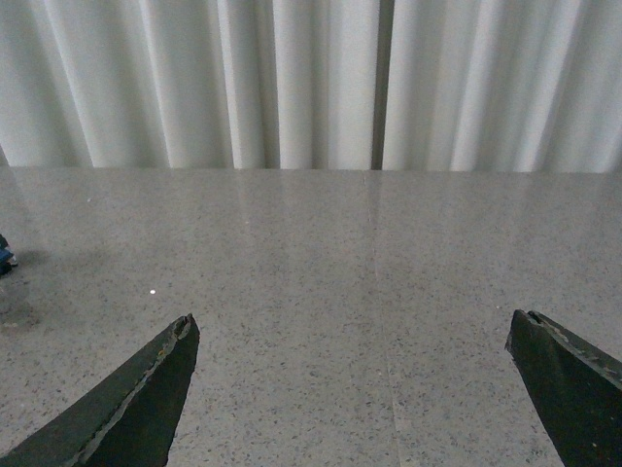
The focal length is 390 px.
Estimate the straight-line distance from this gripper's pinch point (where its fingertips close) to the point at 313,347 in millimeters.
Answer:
216

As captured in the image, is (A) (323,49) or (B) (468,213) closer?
(B) (468,213)

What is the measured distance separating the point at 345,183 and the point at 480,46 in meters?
0.279

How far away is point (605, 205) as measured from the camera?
0.532m

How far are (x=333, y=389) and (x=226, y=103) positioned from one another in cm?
53.4

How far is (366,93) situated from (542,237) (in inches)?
12.88

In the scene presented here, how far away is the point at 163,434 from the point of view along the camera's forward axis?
8.2 centimetres

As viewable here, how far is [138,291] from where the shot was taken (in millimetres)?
369

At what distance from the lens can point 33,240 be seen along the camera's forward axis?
0.451 metres

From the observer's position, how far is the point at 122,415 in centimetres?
6.7

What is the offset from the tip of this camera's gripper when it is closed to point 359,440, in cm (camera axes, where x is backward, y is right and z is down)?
(-13.9, 2.2, 10.3)

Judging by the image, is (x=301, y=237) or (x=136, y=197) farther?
(x=136, y=197)

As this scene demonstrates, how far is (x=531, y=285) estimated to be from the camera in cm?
37.5

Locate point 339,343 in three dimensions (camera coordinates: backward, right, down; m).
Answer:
(-0.309, 0.022, 0.084)

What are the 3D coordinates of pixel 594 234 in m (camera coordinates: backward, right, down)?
(-0.460, 0.339, -0.004)

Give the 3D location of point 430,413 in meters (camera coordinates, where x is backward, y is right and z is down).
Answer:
(-0.256, 0.079, 0.116)

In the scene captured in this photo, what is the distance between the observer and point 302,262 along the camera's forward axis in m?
0.411

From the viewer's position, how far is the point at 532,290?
36.9 cm

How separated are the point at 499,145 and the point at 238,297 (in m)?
0.525

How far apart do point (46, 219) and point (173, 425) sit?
0.522m

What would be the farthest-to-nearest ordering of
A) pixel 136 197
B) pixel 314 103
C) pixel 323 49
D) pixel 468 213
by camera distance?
pixel 314 103, pixel 323 49, pixel 136 197, pixel 468 213

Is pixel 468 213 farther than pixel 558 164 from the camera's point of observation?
No

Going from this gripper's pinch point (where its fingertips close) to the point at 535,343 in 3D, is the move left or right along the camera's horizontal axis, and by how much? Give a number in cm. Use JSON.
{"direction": "right", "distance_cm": 4.5}

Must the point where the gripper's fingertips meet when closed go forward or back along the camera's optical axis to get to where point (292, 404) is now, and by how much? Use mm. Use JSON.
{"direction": "forward", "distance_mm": 162}

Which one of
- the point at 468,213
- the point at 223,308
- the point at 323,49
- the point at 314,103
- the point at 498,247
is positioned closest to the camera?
the point at 223,308

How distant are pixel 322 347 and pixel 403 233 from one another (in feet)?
0.679

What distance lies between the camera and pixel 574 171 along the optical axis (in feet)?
2.118
